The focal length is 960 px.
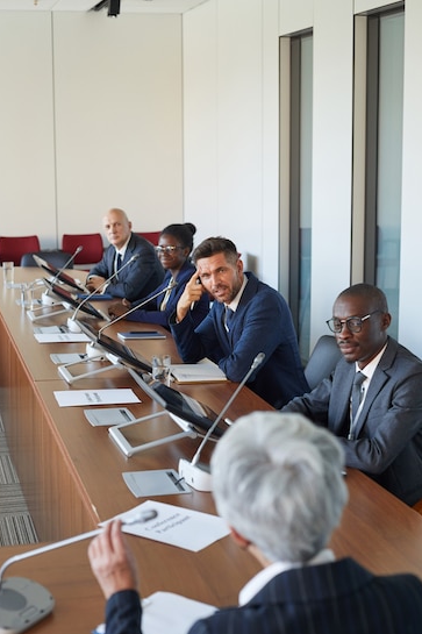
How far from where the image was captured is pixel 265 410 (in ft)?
11.4

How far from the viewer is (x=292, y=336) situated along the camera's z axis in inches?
168

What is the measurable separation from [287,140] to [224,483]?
6.79m

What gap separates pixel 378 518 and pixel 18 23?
8.62 meters

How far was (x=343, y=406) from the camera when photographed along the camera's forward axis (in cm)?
333

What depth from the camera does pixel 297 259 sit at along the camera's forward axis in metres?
8.01

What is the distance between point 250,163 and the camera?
334 inches

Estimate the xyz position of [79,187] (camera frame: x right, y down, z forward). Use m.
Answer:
(-1.41, -1.39, 10.33)

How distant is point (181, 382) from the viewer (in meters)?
3.98

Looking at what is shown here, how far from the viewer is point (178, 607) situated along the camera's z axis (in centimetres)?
193

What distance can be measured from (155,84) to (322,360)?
6821mm

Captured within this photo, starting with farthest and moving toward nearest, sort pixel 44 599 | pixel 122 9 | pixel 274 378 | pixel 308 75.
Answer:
pixel 122 9
pixel 308 75
pixel 274 378
pixel 44 599

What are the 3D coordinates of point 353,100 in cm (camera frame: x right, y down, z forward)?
(97, -147, 651)

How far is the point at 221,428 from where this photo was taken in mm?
3014

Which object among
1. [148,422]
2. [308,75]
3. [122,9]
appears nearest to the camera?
[148,422]

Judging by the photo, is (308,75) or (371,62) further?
(308,75)

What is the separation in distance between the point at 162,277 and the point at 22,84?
447 centimetres

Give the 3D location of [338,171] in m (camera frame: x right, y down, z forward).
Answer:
(0.90, -1.02, 6.74)

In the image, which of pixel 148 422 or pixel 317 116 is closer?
pixel 148 422

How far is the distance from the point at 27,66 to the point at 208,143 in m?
2.10

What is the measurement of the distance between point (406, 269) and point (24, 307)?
236 centimetres

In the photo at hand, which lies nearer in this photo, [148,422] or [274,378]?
[148,422]

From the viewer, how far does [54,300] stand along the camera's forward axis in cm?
607
